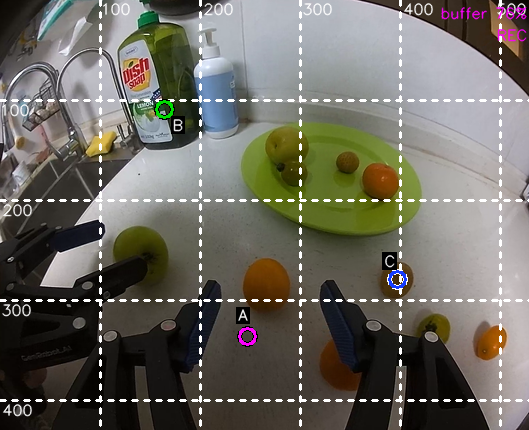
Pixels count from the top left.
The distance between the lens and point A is 13.1 centimetres.
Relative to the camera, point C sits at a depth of 12.9 centimetres.
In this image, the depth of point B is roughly 26.5 centimetres.
